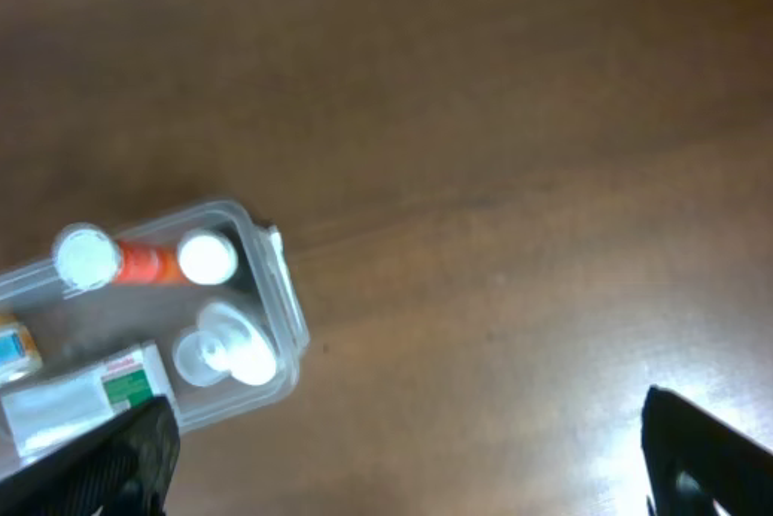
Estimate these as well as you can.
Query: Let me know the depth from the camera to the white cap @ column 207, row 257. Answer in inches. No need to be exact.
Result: 11 in.
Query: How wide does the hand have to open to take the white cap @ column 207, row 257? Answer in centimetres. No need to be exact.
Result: 3 cm.
